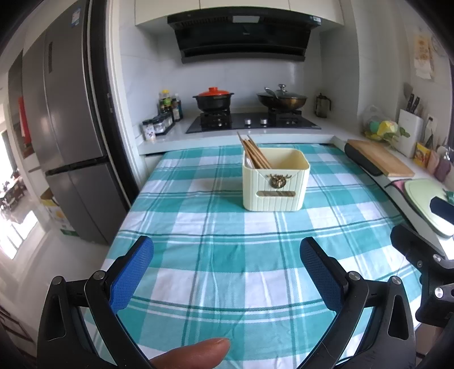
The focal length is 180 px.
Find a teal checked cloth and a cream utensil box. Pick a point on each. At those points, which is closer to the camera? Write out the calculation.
Teal checked cloth: at (226, 272), depth ≈ 31.2 cm
Cream utensil box: at (279, 188), depth ≈ 39.7 cm
Comparison: 31.2 < 39.7
Closer: teal checked cloth
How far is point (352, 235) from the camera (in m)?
0.337
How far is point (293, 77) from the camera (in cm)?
107.7
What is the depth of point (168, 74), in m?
1.067
